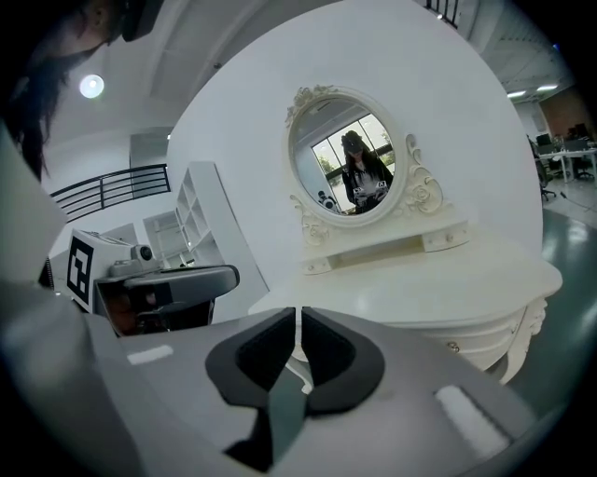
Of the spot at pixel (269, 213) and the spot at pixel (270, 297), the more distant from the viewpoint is the spot at pixel (269, 213).
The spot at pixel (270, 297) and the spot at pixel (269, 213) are fifty-three centimetres apart.
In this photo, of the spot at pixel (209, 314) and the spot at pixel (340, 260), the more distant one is the spot at pixel (340, 260).
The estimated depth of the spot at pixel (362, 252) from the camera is sixty-one centimetres.
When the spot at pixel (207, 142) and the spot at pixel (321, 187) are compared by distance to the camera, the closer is the spot at pixel (321, 187).
